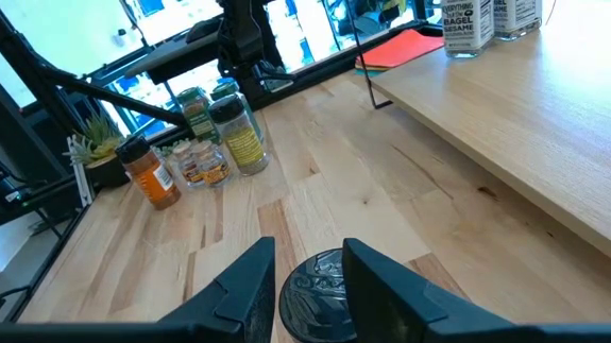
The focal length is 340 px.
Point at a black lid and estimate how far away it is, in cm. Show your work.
Pixel: (225, 109)
Edges: (212, 116), (240, 102)
Apparent size = √((240 − 212)² + (116 − 102)²) = 31 px
Real size ≈ 4.1 cm
Depth = focal length × real size ÷ apparent size = 340 × 4.1 ÷ 31 = 45.0 cm
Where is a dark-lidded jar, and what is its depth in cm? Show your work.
Pixel: (148, 171)
Edges: (125, 141), (172, 204)
Apparent size = √((172 − 125)² + (204 − 141)²) = 79 px
Real size ≈ 10.8 cm
Depth = focal length × real size ÷ apparent size = 340 × 10.8 ÷ 79 = 46.5 cm
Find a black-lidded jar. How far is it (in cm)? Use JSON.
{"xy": [312, 303], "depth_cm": 12.5}
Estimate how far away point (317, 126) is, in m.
0.531
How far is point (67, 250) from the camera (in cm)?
51.7
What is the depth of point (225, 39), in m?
0.614
